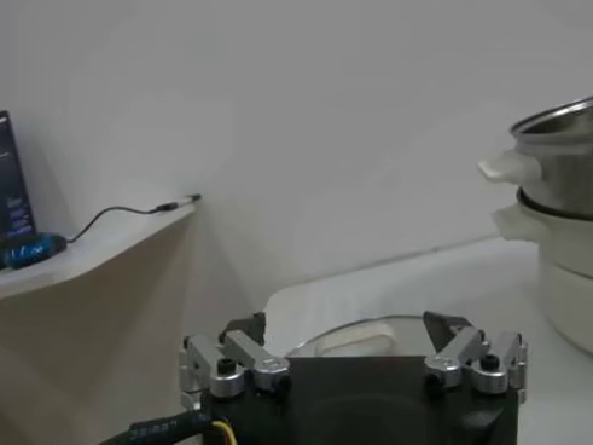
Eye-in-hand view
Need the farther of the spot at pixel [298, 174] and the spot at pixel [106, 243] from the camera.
the spot at pixel [298, 174]
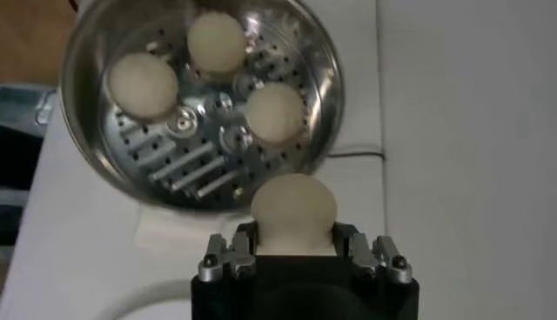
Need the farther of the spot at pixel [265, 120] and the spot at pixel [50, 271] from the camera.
the spot at pixel [50, 271]
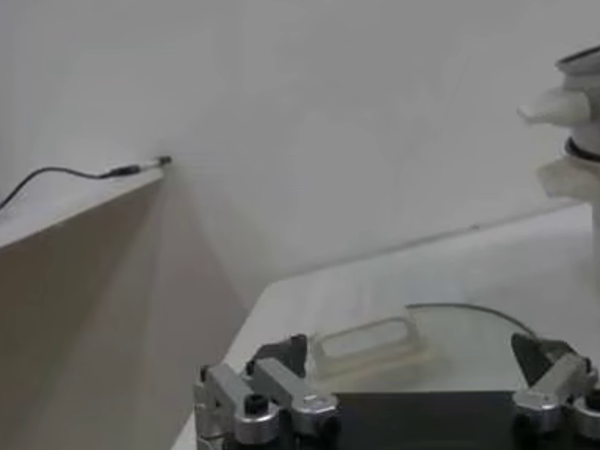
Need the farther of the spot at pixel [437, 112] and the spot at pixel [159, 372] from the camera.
the spot at pixel [159, 372]
